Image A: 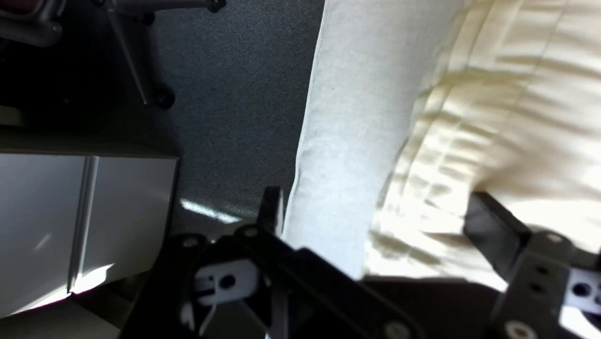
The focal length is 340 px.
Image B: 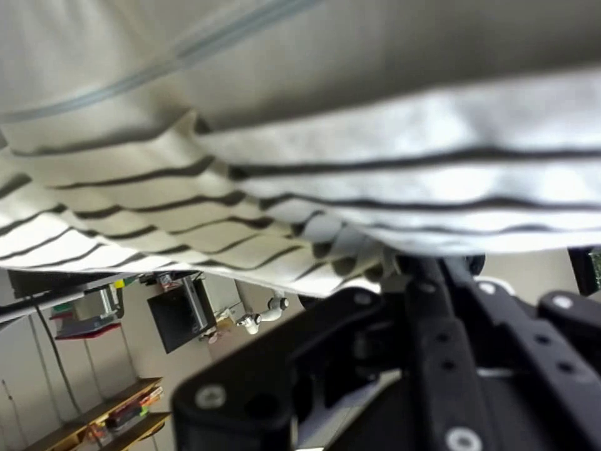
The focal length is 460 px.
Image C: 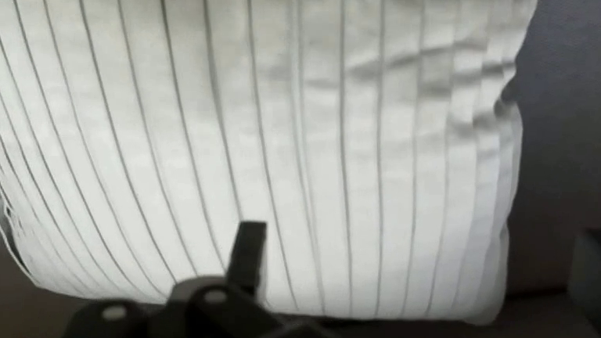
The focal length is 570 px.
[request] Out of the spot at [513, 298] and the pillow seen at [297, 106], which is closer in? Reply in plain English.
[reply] Of the spot at [513, 298] and the pillow seen at [297, 106], nearest the camera position is the pillow seen at [297, 106].
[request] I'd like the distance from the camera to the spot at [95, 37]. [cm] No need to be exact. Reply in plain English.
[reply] The spot at [95, 37] sits 26 centimeters from the camera.
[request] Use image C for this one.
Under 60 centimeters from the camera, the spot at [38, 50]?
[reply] Yes.
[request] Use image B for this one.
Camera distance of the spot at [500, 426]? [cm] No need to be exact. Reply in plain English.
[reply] Along the camera's viewing axis, the spot at [500, 426] is 8 centimeters out.
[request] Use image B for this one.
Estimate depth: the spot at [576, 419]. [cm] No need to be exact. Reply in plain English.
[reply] The camera is separated from the spot at [576, 419] by 7 centimeters.
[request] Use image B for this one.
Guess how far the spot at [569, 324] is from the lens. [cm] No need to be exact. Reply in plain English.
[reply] In camera coordinates, the spot at [569, 324] has a depth of 11 centimeters.
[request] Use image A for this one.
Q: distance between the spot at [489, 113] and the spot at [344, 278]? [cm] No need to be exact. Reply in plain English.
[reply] Measured in 3D, the distance from the spot at [489, 113] to the spot at [344, 278] is 11 centimeters.
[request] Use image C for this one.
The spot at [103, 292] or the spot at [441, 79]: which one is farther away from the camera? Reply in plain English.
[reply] Comparing the spot at [103, 292] with the spot at [441, 79], the object at greater depth is the spot at [103, 292].
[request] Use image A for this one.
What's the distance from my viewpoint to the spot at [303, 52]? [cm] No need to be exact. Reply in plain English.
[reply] The depth of the spot at [303, 52] is 109 centimeters.
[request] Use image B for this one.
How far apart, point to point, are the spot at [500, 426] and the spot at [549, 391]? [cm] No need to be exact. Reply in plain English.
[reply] A straight line from the spot at [500, 426] to the spot at [549, 391] would be 1 centimeter long.
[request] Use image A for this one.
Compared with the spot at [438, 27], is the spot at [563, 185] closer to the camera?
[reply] Yes.
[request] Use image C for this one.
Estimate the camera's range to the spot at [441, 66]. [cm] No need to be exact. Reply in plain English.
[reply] The spot at [441, 66] sits 25 centimeters from the camera.
